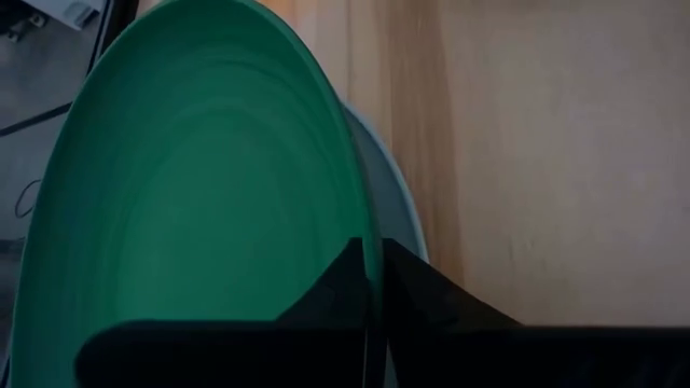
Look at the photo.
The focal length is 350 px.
### How far away from the viewer does the light blue plate at pixel 385,194 sit? Report lengths in millimetres.
142

### How far away from the viewer does the surface at 528,178 sit? Report lengths in millimetres.
129

### How far away from the viewer does the surface at 584,224 sit? Report lengths in millimetres.
117

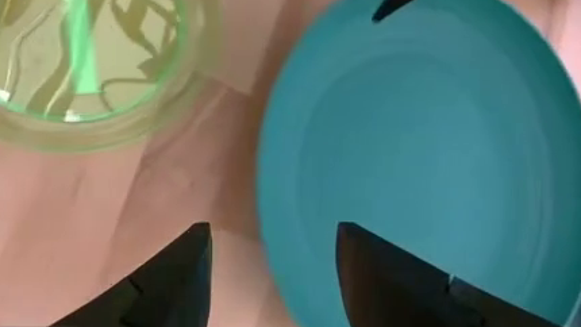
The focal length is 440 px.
### How far away from the viewer does the surface at 430,273 sit? Report lengths in millimetres.
81

### How far away from the viewer does the surface at 545,191 sit? Report lengths in millimetres.
333

### How far away from the viewer does the surface at 42,77 sit? Report lengths in millimetres.
207

